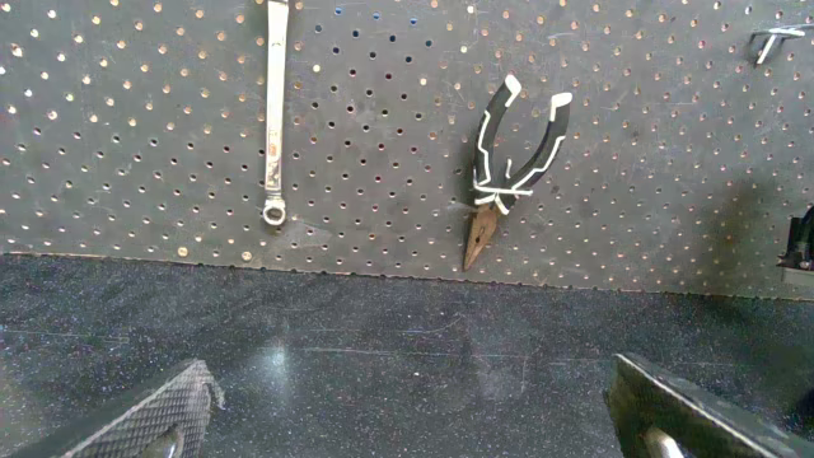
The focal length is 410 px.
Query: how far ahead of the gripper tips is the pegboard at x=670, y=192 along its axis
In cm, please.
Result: Something like 27.9 cm.
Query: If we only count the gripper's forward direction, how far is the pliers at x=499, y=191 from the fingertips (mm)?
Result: About 218 mm.
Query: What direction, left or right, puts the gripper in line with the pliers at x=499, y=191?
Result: Right!
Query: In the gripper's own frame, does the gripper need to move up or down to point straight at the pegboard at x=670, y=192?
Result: You'd move down.
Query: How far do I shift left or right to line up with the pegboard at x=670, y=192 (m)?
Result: 0.221 m right, approximately.
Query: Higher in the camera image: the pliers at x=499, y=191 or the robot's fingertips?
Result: The pliers at x=499, y=191 is higher in the camera image.
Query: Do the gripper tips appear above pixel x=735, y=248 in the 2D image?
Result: No.
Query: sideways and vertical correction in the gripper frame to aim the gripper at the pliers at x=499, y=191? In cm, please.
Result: It's 6.0 cm right and 3.6 cm down.
